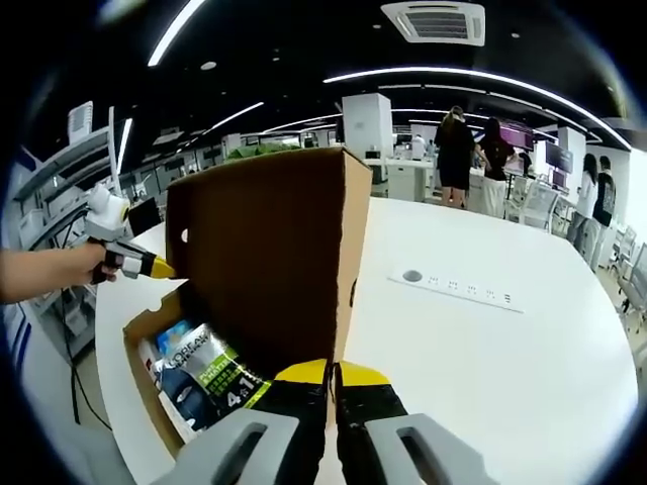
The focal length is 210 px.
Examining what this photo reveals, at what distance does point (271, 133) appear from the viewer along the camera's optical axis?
221.94 inches

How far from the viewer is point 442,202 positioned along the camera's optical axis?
2.428 meters

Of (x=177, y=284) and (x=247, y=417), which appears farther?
(x=177, y=284)

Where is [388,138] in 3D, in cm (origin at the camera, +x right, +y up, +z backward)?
(151.3, 321.9, -483.7)

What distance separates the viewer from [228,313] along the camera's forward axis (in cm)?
24.2

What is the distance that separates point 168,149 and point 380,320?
7.159 metres

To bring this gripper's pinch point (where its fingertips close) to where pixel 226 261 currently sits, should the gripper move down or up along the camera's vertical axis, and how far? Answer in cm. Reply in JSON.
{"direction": "up", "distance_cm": 5.5}

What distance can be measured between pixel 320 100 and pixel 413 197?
424.5 cm

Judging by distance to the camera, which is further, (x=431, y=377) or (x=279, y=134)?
(x=279, y=134)

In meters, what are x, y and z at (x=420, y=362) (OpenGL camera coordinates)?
(0.119, -0.136, -0.247)

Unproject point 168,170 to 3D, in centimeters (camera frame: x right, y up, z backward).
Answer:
(-477.3, 266.1, -449.4)

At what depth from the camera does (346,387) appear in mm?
79

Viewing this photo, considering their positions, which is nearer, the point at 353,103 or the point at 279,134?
the point at 353,103

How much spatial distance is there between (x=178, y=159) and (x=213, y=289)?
22.715 ft

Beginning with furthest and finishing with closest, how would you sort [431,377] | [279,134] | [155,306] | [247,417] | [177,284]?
[279,134] → [177,284] → [155,306] → [431,377] → [247,417]

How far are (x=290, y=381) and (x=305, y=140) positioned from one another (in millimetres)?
6753

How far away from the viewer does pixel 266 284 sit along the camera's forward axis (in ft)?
0.603

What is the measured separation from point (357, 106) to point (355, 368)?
5.966m

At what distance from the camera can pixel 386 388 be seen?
0.075m

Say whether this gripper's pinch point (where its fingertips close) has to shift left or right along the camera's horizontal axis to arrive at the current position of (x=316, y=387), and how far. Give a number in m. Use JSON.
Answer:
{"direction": "left", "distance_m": 0.017}

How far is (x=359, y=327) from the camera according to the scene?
1.038 ft

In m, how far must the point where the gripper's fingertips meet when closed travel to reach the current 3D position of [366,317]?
0.215

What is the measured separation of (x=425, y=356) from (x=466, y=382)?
73 mm

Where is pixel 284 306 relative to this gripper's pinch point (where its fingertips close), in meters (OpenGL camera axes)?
(-0.051, 0.017, -0.047)

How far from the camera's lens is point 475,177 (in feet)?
7.093

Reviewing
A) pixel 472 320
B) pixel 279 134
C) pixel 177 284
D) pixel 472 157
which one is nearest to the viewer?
pixel 472 320

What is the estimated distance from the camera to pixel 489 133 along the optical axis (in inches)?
65.96
